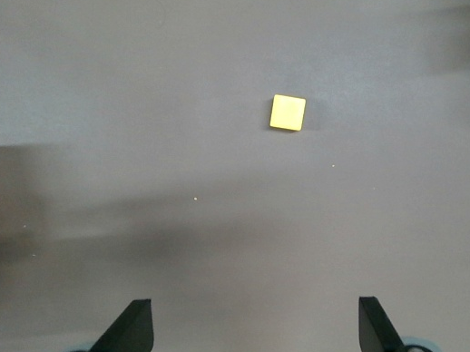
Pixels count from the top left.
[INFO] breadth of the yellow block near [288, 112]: 0.047 m
